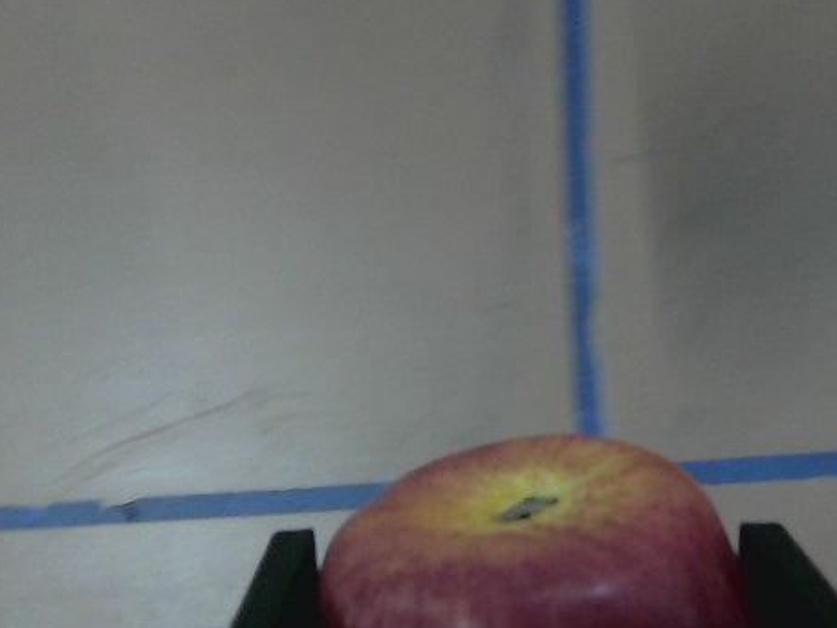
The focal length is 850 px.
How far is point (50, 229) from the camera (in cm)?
32.4
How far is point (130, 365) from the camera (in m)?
0.33
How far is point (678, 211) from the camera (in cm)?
31.4
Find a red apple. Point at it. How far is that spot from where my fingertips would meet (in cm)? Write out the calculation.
Where the fingertips would meet: at (524, 559), depth ≈ 16.0 cm
Red apple: at (541, 563), depth ≈ 13.0 cm
Ahead = object depth - fingertip depth = 13.0 - 16.0 = -3.0 cm
Right of the fingertips ≈ 0.0 cm
Down from the fingertips ≈ -1.0 cm
Total distance = √(ahead² + right² + down²) = √((-3.0)² + 0.0² + (-1.0)²) = 3.2 cm
